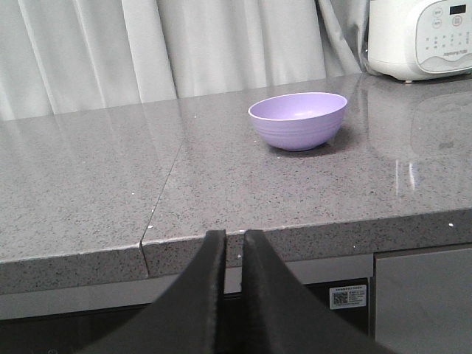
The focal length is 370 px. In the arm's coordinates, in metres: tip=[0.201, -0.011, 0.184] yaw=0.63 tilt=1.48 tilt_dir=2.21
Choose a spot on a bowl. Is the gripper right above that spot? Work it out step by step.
Bowl: pixel (293, 122)
Where the gripper would land: (235, 256)
Offset right in the image ≈ 0.071 m
Offset up in the image ≈ 0.328 m
Image right, in the arm's axes = (cos(yaw), sin(yaw)) = (cos(0.63), sin(0.63)) = (0.808, 0.589)
Image up, in the arm's axes = (-sin(yaw), cos(yaw)) = (-0.589, 0.808)
Move = offset right × image right + offset up × image up = 0.071 × (0.808, 0.589) + 0.328 × (-0.589, 0.808) = (-0.136, 0.307) m
Target = tip + move = (0.201, -0.011) + (-0.136, 0.307) = (0.065, 0.296) m
Distance to move = √((-0.136)² + 0.307²) = 0.336 m
Lined up (within 0.02 m)? 0.336 ≥ 0.02, so no
